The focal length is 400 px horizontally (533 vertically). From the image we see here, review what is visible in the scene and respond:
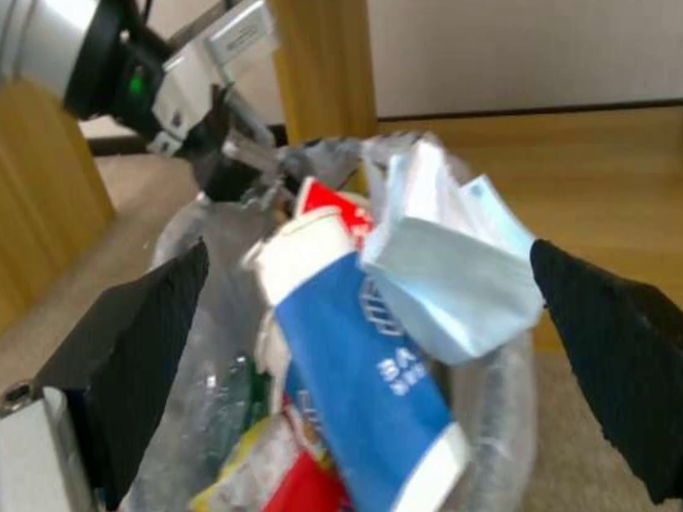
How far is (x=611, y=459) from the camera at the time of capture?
0.440 meters

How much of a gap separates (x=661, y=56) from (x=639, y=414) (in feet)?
3.183

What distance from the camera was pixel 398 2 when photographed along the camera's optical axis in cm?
86.6

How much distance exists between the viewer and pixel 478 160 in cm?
70.5

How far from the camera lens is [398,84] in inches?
37.34

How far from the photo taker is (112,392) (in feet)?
0.241

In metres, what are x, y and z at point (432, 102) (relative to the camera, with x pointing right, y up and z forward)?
(0.214, 0.273, 0.951)

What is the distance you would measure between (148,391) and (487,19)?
36.23 inches

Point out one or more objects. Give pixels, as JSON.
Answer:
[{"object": "carton", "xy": [363, 373]}]

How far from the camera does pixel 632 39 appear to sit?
799 millimetres

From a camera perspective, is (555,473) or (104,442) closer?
(104,442)

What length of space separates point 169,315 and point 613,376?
0.348 feet

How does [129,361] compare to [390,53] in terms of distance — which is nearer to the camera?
[129,361]

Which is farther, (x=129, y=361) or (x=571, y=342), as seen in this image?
(x=571, y=342)

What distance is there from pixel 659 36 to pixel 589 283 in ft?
3.092

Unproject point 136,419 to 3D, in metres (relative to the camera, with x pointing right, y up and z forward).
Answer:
(-0.042, -0.025, 0.082)

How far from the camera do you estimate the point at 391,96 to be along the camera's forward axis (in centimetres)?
96.5

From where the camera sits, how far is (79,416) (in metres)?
0.068
